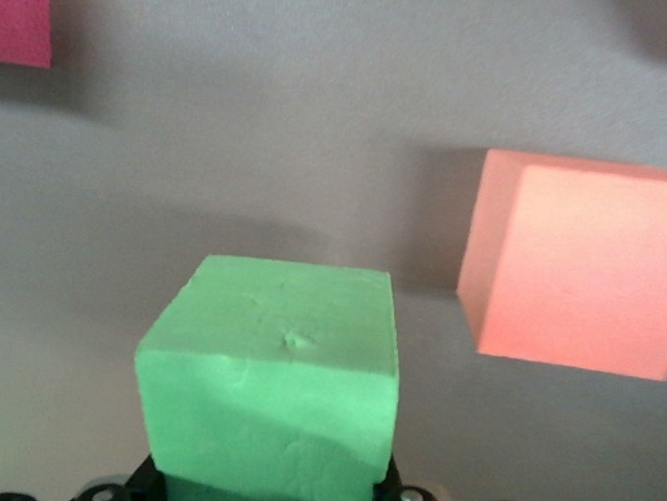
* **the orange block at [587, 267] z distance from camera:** 15 cm
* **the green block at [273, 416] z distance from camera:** 11 cm
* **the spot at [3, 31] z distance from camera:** 18 cm
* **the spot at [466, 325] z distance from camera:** 22 cm
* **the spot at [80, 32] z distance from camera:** 21 cm
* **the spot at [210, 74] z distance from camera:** 20 cm
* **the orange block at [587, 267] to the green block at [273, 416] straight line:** 10 cm
